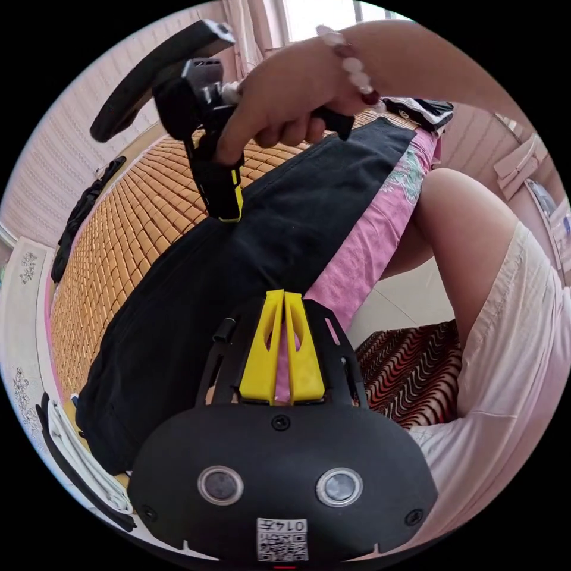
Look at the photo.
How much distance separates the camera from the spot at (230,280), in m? approximately 0.173 m
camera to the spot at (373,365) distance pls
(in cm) approximately 37.3 cm
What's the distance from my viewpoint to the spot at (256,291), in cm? approximately 17.0 cm
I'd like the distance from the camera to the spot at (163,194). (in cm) approximately 26.5 cm
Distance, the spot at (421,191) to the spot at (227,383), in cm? approximately 40.4 cm
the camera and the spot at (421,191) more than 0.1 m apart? yes
